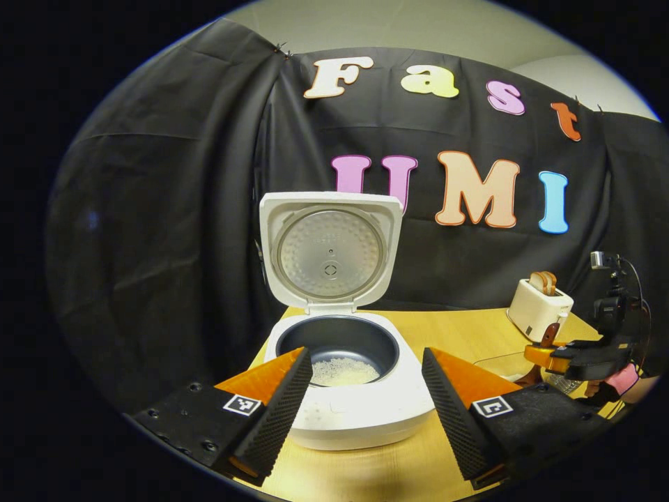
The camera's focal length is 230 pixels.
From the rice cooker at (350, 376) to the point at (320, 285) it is 20.6 centimeters.
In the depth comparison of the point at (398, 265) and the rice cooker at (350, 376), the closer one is the rice cooker at (350, 376).
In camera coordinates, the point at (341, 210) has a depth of 34.9 centimeters.
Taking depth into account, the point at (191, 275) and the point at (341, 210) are 46.5 centimeters apart.
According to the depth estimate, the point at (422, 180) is 67.5 centimeters from the camera.
